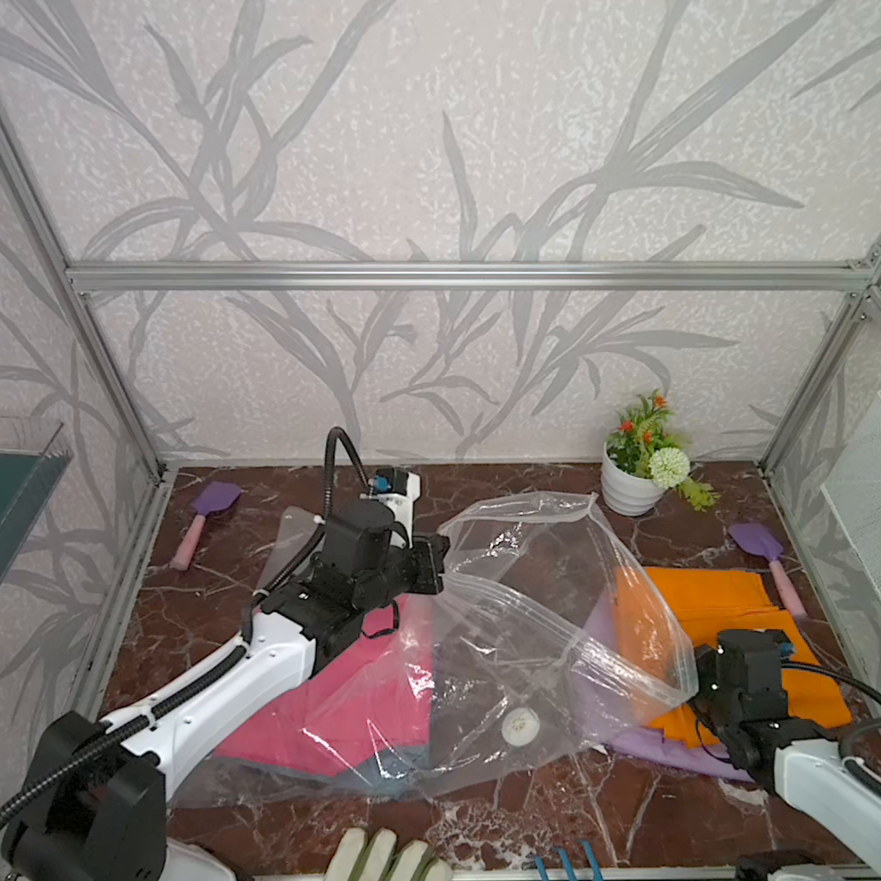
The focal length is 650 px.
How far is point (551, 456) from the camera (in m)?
1.272
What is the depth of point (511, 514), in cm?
86.5
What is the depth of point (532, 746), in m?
0.857
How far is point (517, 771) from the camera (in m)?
0.864
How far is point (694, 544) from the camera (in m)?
1.106
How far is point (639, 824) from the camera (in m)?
0.829
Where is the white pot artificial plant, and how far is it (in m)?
(642, 459), 1.041 m
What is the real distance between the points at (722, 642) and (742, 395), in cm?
62.1
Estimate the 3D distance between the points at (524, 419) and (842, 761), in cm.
77.3
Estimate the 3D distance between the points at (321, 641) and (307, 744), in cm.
26.7
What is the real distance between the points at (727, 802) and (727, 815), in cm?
1.6
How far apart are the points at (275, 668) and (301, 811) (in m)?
0.385
